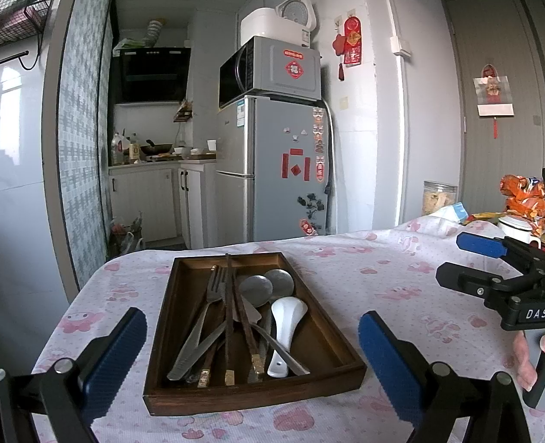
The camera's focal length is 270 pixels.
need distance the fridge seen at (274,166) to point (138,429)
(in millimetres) It's about 980 mm.
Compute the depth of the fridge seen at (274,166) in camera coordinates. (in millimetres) Approximately 1034 mm.
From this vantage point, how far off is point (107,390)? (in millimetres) The camera is 62 mm from point (107,390).
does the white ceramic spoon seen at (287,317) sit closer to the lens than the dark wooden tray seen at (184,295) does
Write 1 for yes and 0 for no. 1
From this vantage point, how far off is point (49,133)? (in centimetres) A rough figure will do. 50 cm.
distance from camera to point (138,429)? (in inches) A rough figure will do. 5 in.
